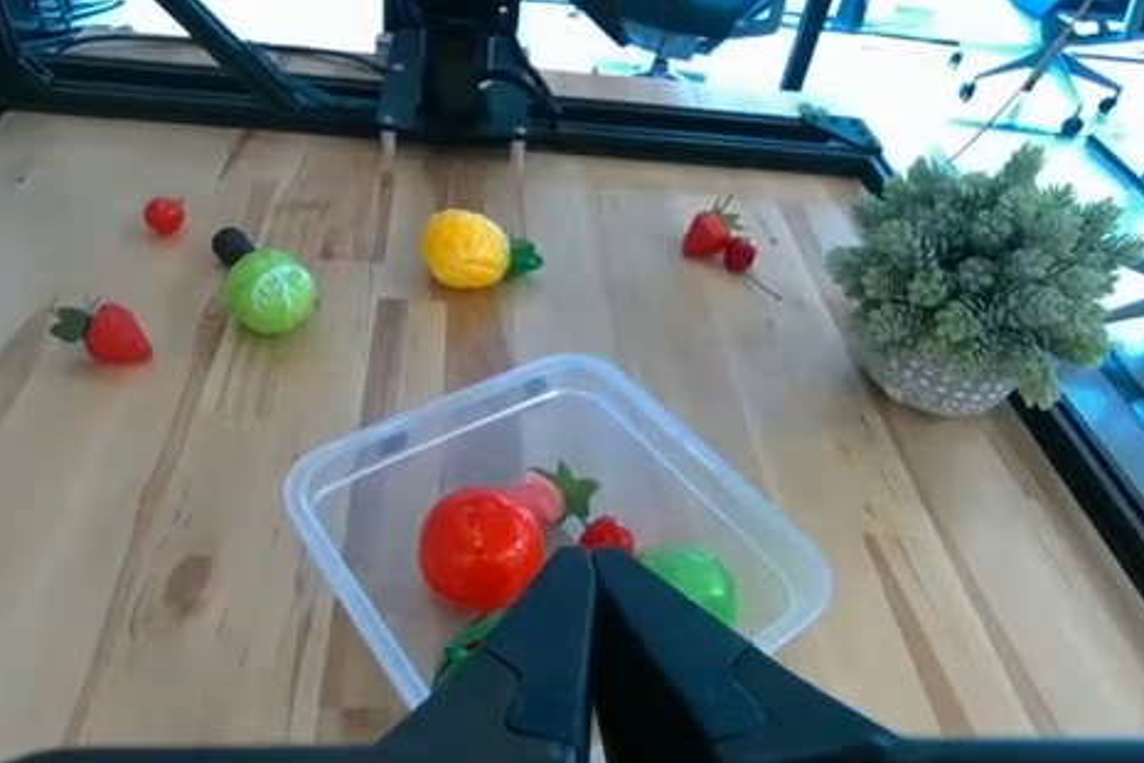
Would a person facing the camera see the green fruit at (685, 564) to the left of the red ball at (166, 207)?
Yes.

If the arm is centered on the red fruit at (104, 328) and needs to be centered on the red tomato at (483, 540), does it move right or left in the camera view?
Right.

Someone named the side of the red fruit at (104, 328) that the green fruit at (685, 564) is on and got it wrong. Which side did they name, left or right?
Left.

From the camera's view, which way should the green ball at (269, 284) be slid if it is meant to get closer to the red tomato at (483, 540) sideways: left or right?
Right.

